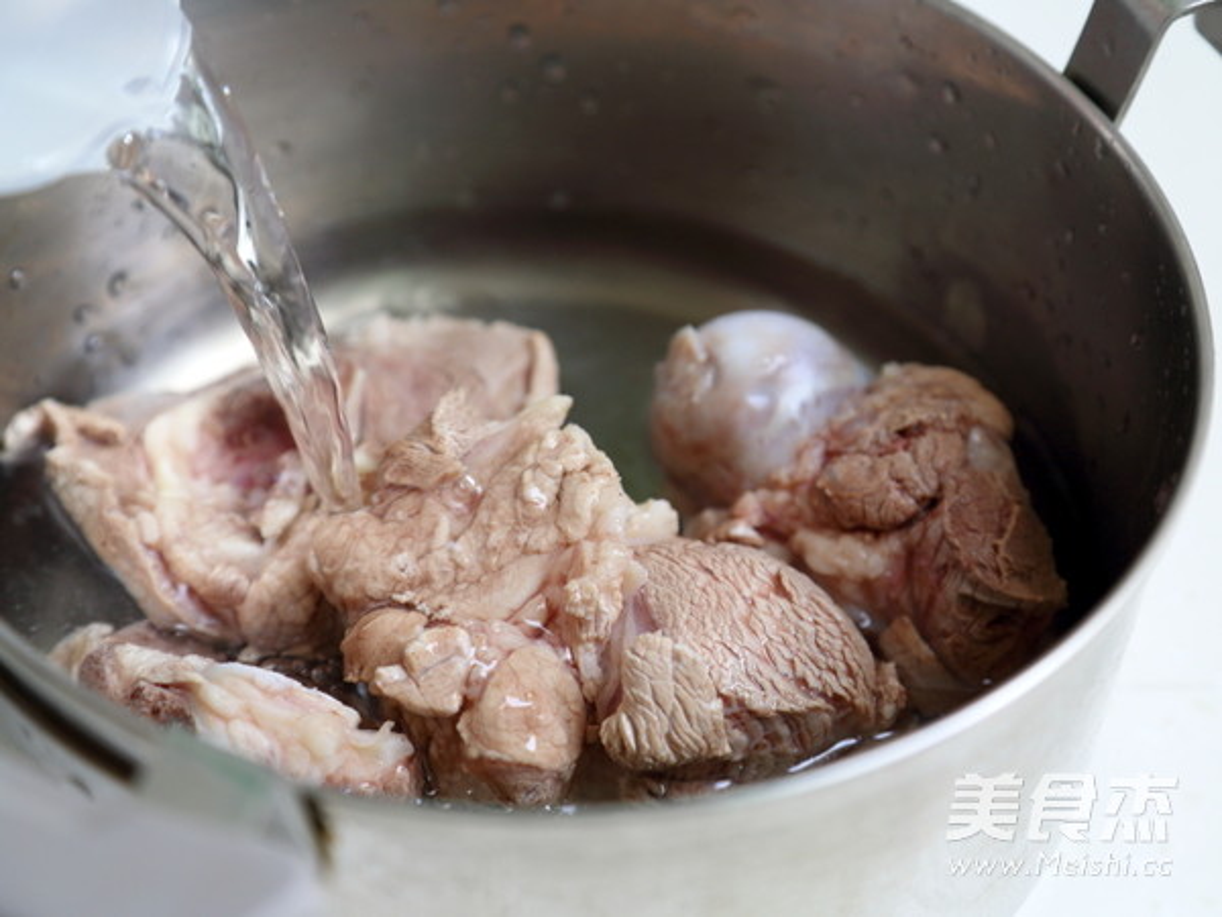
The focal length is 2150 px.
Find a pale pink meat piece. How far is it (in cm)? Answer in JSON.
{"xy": [903, 522], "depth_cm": 39.7}
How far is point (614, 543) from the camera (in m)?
0.376
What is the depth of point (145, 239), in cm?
48.0
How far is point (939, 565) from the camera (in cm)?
39.0
